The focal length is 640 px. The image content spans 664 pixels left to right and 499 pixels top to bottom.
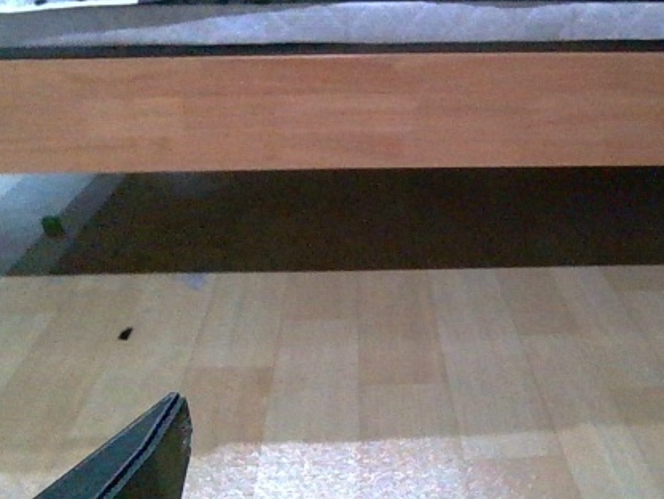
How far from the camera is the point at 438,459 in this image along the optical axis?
2.563 ft

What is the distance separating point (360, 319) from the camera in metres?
1.05

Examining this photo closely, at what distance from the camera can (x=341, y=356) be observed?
0.97 m

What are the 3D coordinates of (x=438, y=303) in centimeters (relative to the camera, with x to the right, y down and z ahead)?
(18.3, 9.3, 107.1)

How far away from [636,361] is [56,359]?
0.88 meters

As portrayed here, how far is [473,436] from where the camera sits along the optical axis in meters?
0.81

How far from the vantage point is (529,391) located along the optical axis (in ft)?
2.87

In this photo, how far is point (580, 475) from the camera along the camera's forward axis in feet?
2.41

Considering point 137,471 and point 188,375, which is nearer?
point 137,471

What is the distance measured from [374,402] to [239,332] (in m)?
0.27

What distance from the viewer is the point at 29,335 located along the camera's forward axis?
3.468 feet

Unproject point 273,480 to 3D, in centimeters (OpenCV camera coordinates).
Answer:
(-7.1, 28.2, 77.1)

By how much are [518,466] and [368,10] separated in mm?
634

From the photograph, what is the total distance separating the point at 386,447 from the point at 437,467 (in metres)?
0.07

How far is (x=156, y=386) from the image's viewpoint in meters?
0.94

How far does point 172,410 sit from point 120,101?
87.9 cm

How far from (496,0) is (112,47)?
21.25 inches

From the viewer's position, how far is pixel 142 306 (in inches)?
43.60

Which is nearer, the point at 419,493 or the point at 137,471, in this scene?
the point at 137,471

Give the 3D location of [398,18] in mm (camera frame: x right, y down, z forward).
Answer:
(94, -319, 883)

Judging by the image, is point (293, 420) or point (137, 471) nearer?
point (137, 471)
